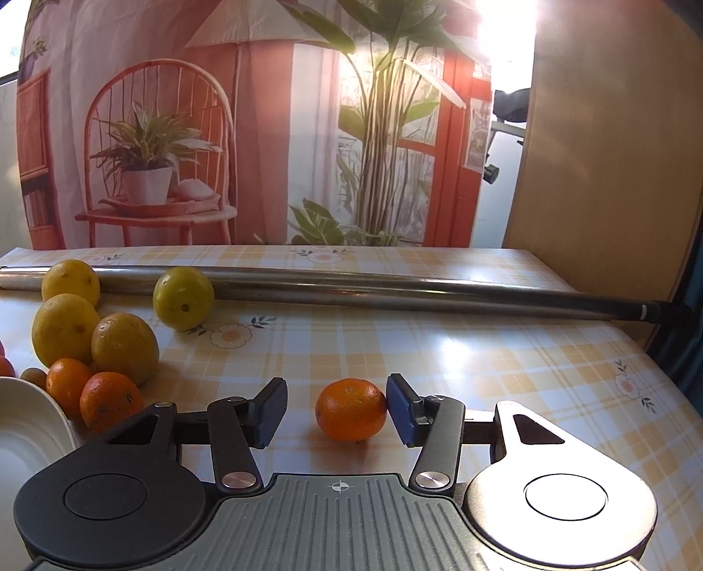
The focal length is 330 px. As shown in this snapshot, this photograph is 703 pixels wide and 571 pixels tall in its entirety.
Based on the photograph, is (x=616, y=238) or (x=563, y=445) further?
(x=616, y=238)

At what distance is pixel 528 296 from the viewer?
0.870 feet

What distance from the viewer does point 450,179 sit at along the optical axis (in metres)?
0.587

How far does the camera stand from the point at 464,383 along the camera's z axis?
7.92 inches

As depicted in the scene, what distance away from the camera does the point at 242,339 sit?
232 mm

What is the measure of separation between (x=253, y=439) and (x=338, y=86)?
24.18 inches

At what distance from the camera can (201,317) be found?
0.227m

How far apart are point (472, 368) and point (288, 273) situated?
15.8cm

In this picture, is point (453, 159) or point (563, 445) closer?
point (563, 445)

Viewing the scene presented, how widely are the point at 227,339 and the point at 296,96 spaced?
0.512 m

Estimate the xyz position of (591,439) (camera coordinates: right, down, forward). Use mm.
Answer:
(164, 86, 152)

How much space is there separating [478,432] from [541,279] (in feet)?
1.178

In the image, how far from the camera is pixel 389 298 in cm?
26.2

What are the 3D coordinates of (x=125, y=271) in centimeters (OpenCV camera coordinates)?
(-19.1, -3.2, 25.1)

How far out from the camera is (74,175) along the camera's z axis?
0.580 meters

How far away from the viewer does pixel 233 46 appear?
0.459m

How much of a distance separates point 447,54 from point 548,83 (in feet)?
0.710

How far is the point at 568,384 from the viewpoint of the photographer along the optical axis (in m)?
0.197

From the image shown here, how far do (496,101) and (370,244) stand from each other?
20.58 inches

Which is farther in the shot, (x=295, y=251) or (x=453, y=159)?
(x=453, y=159)

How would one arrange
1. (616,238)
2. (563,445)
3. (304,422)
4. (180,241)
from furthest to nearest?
(180,241) > (616,238) > (304,422) > (563,445)

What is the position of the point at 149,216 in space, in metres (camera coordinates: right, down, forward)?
(-0.435, -0.209, 0.651)

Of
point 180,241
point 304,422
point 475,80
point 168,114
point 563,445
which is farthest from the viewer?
point 180,241
